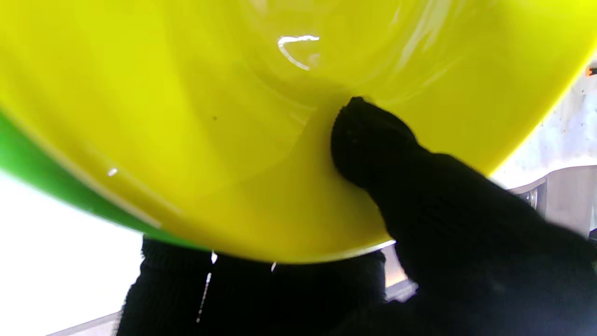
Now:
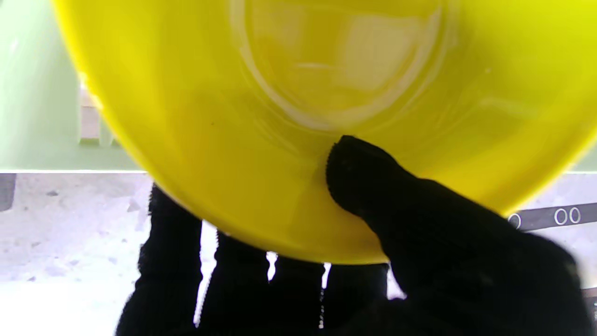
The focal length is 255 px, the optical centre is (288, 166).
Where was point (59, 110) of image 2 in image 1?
out of view
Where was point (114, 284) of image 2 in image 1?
[74, 219]
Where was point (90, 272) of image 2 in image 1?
[44, 209]
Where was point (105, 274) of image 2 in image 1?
[61, 209]
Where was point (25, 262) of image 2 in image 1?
out of view
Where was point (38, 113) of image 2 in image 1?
out of view
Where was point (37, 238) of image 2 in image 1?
out of view
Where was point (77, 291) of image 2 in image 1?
[34, 229]
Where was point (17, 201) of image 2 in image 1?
out of view
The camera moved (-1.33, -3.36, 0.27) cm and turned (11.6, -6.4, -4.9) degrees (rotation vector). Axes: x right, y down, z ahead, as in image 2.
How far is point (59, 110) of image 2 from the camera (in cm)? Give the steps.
In image 1: out of view, so can't triangulate
Depth by eye ≈ 17.6 cm
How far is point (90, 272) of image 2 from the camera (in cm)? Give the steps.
In image 1: (44, 209)
Lens distortion: small
Corrected for the turn = (44, 209) rotated by (-11.6, 6.4, 4.9) degrees = (80, 238)
Shift in y = 238 - 272 = -34 px
Pixels from centre = 238 - 166 = 72 px
Depth = (focal length × move down - pixels from centre × move ahead) / shift = (255 × (-3.36) - 72 × 0.27) / (-34) = (-856.8 - 19.44) / (-34) = -876.24 / (-34) = 25.8 cm
